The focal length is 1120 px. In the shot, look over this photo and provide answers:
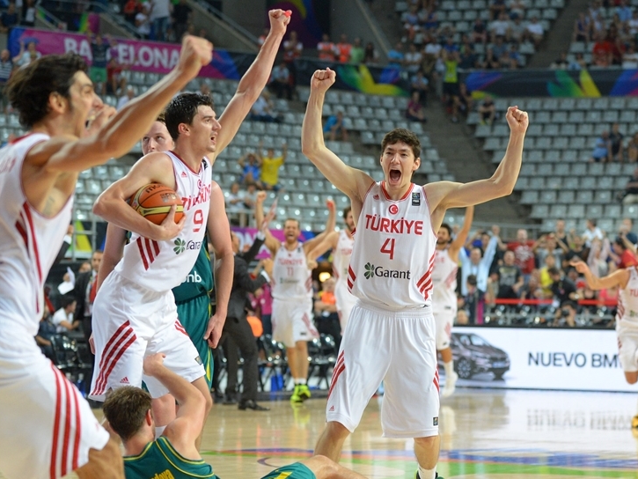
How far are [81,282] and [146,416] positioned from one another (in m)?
8.43

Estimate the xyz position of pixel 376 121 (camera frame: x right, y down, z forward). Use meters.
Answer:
(1.46, -3.02, 28.56)

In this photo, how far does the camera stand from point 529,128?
28.1m

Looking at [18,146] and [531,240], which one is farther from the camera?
[531,240]

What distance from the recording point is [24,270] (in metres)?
4.09

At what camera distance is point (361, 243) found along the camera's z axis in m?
6.87

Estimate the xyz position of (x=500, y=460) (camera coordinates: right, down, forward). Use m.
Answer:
(1.49, 1.81, 9.21)

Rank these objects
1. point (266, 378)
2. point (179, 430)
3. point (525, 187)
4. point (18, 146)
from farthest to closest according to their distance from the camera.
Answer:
point (525, 187)
point (266, 378)
point (179, 430)
point (18, 146)

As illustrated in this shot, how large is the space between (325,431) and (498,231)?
1525 cm

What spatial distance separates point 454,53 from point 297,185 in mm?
7474

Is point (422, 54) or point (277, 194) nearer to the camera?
point (277, 194)

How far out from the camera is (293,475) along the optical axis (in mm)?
4987

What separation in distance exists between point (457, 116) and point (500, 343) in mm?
12897

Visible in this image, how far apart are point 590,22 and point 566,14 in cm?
157

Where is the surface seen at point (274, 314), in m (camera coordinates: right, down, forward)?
(-0.59, 1.00, 14.80)

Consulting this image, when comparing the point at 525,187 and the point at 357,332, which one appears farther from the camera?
the point at 525,187

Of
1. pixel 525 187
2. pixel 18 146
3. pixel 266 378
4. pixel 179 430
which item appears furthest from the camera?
pixel 525 187

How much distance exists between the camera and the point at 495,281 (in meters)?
20.2

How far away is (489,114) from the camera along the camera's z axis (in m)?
29.0

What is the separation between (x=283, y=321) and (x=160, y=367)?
28.9ft

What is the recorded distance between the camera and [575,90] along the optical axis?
2834cm

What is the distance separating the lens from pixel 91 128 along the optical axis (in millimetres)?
4721

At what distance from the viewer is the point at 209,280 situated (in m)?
6.81
